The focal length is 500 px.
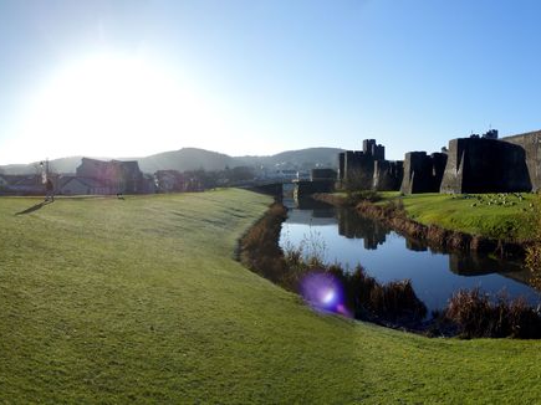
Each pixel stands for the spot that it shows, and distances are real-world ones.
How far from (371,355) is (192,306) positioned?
492 cm

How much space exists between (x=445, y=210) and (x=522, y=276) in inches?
783

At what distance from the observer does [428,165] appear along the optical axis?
74011 mm

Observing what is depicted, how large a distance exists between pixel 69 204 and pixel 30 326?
27466mm

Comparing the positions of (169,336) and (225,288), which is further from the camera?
(225,288)

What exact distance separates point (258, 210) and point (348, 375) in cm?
5343

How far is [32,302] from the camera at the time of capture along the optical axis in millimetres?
11793

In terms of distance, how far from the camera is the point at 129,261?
61.5 ft

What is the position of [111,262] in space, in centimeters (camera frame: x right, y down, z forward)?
(-504, 199, 1781)

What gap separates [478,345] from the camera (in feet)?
35.8

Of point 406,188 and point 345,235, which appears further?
point 406,188

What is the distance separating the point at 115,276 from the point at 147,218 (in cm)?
1945

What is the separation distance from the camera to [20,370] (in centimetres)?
863

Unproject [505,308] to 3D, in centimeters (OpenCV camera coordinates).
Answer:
(729, 333, 1441)

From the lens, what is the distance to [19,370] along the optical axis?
863cm

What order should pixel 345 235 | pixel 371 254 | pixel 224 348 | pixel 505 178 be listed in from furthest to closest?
pixel 505 178
pixel 345 235
pixel 371 254
pixel 224 348

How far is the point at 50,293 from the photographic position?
1268 cm

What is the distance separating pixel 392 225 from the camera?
46.6 metres

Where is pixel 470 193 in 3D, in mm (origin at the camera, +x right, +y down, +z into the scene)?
(23754, -1096, 55813)

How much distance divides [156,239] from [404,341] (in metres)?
17.6

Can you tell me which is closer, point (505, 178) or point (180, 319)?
point (180, 319)

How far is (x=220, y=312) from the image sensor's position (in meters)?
12.8

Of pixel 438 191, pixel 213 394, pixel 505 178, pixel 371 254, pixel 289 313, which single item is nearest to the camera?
pixel 213 394
